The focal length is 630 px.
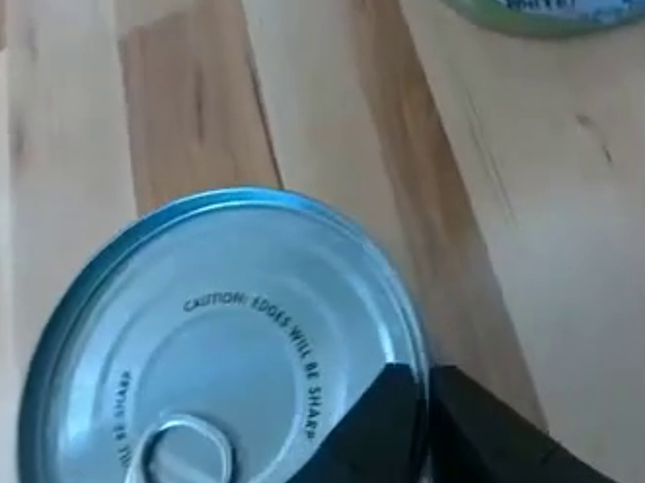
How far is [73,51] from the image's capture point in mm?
215

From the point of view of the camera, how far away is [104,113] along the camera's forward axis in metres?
0.200

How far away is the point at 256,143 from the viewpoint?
176 mm

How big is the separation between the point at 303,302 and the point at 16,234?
0.377 ft

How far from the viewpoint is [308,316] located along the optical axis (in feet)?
0.389

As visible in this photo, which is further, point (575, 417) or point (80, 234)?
point (80, 234)

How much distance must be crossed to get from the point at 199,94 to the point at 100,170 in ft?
0.121

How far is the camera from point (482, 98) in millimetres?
158

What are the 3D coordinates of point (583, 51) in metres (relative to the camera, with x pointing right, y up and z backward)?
(0.064, 0.046, -0.153)

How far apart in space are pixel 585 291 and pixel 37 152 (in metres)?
0.165

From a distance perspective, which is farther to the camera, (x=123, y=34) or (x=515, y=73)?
(x=123, y=34)

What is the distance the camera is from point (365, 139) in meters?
0.165

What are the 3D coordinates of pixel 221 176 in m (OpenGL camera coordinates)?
(-0.027, 0.017, -0.176)

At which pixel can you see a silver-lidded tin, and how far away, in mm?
(217, 400), 119 mm

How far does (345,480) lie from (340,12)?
0.149m

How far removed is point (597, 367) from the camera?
0.126 m

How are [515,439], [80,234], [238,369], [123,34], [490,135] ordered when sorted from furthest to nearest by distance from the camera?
[123,34], [80,234], [490,135], [238,369], [515,439]

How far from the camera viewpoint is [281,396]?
11.5 centimetres
